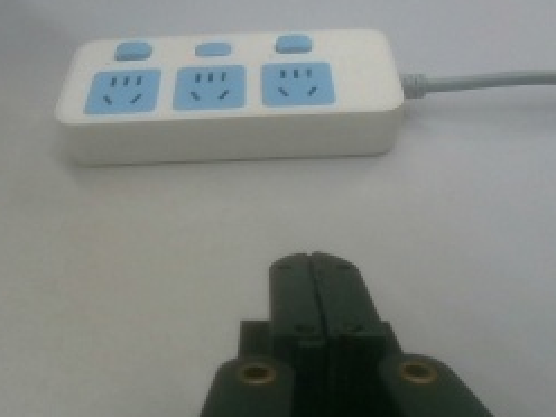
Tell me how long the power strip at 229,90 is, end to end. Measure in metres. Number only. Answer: 0.166
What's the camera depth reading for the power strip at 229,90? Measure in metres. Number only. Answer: 0.234
